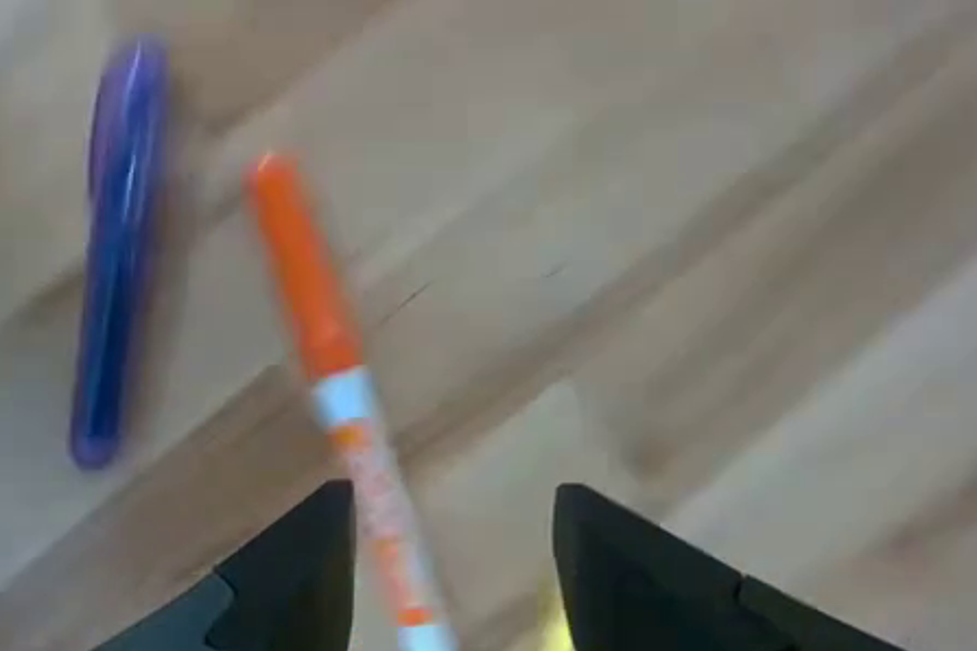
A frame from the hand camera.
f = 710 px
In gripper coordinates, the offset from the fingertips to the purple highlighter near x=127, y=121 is 7 centimetres to the left, 6 centimetres up and 6 centimetres forward.
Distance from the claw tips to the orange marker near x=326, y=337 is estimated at 6 centimetres.
